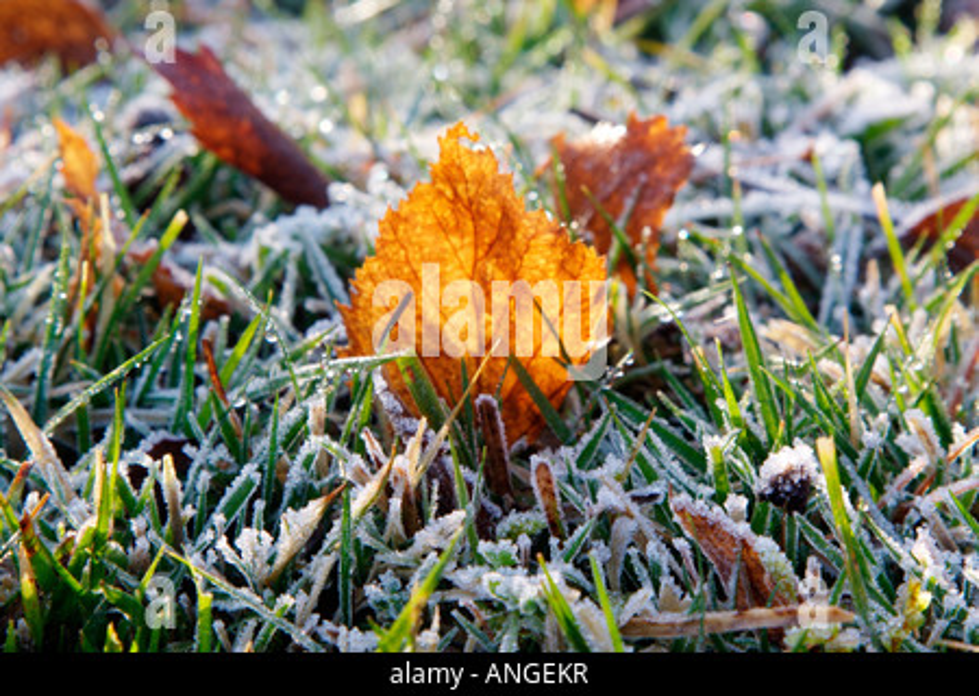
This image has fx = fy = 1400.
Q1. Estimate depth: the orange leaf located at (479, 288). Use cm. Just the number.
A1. 22.9

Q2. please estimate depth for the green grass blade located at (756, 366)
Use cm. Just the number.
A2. 23.1

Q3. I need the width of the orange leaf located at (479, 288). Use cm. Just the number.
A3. 4.2

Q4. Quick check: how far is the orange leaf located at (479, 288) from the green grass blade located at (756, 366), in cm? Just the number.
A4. 4.7

